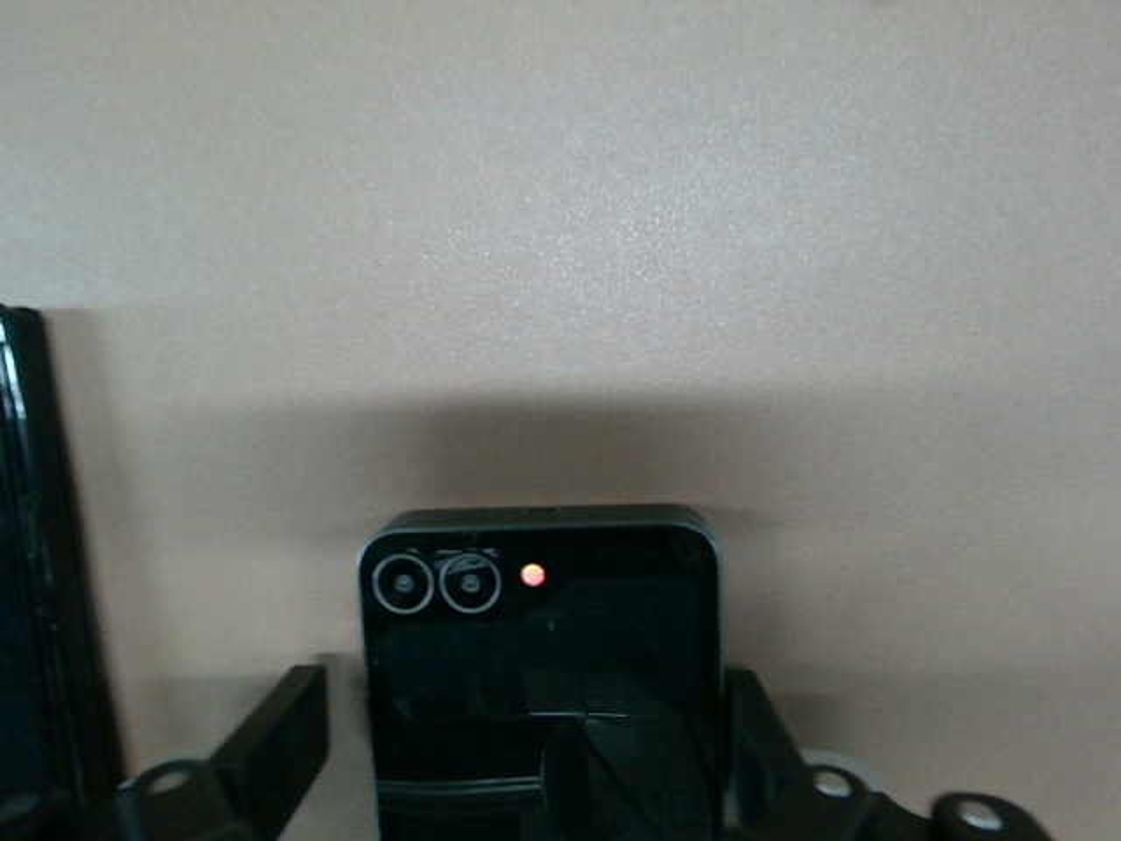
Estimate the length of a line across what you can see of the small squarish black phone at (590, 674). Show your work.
True size ≈ 6.7 cm
Edges: (368, 678), (720, 672)
Apparent size = √((720 - 368)² + (678 - 672)²) = 352 px
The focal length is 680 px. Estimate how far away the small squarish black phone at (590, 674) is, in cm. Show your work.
Distance from the camera = focal length · true size / apparent size = 680 · 6.7 / 352 = 12.9 cm
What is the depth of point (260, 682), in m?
0.151
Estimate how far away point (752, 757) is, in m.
0.118
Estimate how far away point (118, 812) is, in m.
0.099
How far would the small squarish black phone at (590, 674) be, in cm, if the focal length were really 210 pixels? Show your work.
Distance from the camera = focal length · true size / apparent size = 210 · 6.7 / 352 = 4.0 cm
